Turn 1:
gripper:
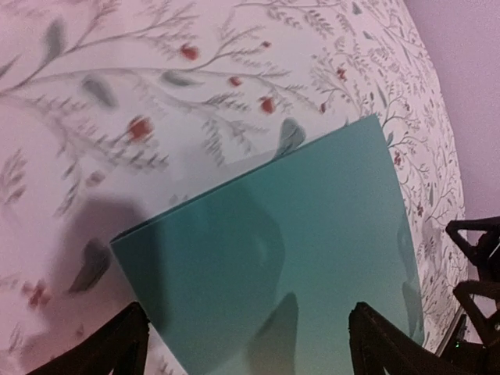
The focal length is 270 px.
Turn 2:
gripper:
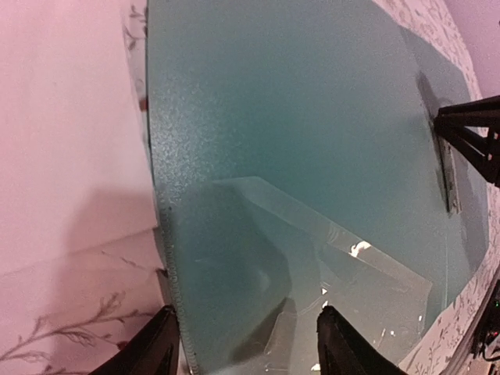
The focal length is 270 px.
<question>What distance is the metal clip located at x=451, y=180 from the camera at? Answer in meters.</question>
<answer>0.218</answer>
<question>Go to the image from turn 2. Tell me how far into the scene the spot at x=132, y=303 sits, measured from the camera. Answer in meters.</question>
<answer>0.088</answer>
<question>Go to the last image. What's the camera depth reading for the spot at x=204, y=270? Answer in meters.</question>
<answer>0.103</answer>
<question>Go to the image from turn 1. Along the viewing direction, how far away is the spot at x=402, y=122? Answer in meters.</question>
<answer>0.261</answer>
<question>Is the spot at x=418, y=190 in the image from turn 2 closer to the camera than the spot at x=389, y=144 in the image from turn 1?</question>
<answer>Yes.</answer>
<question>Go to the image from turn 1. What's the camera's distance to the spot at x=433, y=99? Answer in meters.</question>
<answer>0.359</answer>
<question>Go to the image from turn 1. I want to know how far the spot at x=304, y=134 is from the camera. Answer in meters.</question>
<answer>0.170</answer>
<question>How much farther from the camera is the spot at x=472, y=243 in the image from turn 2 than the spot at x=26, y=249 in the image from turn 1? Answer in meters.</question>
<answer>0.179</answer>
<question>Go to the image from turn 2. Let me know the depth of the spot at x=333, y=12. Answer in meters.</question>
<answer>0.162</answer>
